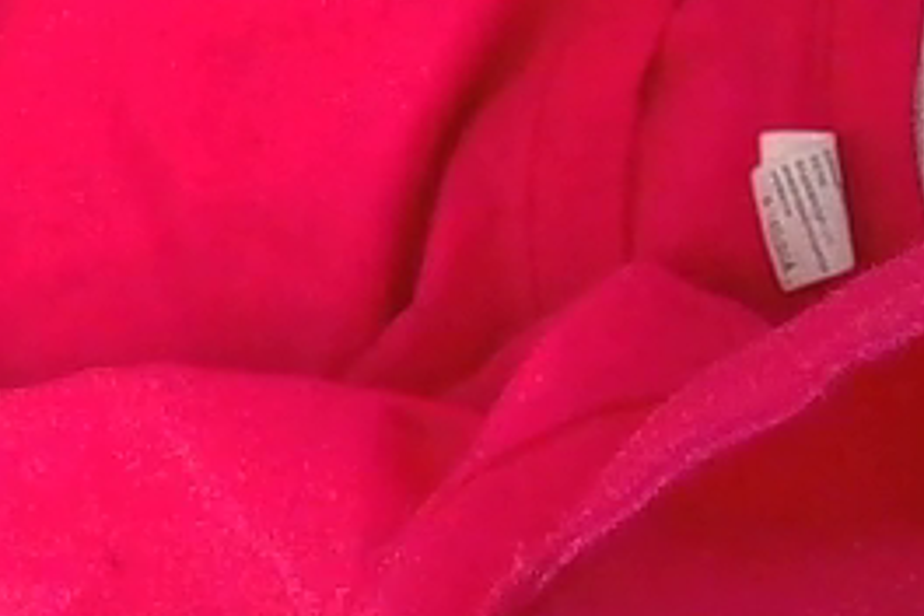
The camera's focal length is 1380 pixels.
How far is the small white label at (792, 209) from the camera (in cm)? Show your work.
Real size ≈ 1.7 cm
Edge pixels: (758, 216), (843, 199)
Size in pixels = √((843 - 758)² + (216 - 199)²) = 87 px
Distance = focal length × real size / size in pixels = 1380 × 1.7 / 87 = 27.0 cm
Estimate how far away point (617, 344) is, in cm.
24.9
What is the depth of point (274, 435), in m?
0.32
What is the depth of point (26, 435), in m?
0.35
